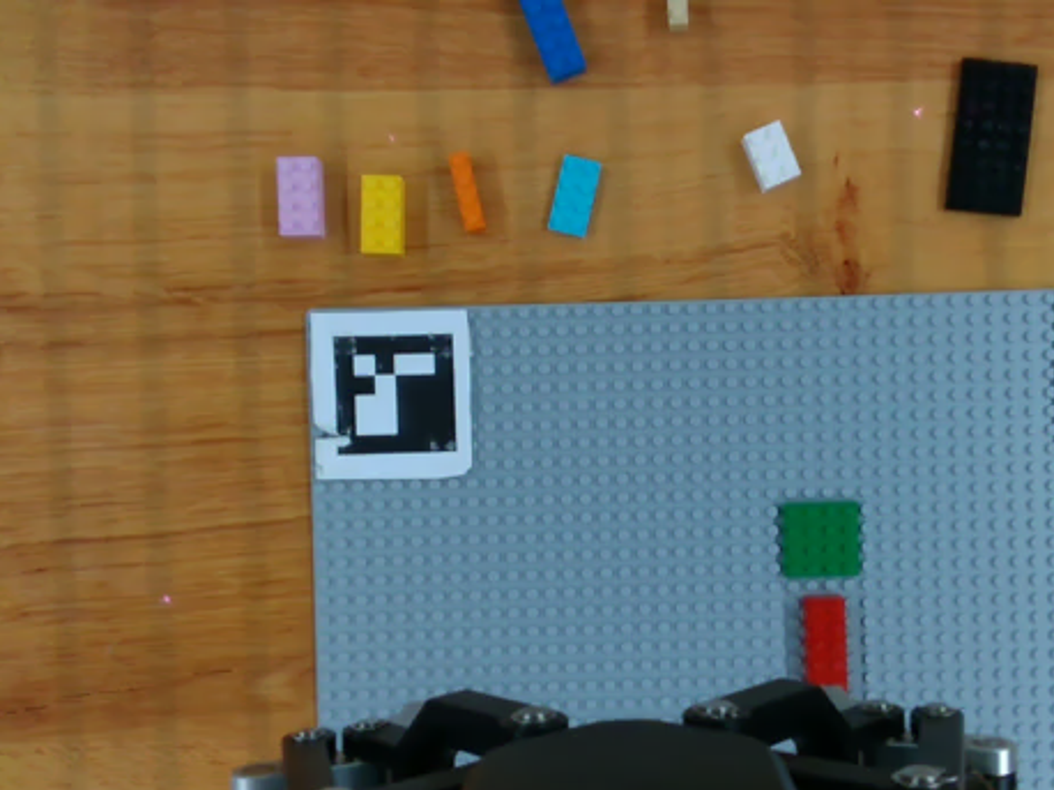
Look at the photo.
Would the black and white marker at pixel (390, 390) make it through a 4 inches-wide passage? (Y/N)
Y
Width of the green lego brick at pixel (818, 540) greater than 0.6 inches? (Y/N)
Y
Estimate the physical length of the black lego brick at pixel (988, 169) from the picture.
2.5 inches
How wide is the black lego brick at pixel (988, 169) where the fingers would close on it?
1.3 inches
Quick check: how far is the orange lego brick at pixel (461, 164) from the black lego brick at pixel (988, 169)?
8.8 inches
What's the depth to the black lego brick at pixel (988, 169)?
17.4 inches
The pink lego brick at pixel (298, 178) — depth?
17.0 inches
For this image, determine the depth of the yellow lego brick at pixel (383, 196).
17.0 inches
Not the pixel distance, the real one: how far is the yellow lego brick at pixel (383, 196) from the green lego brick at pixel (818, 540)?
9.2 inches
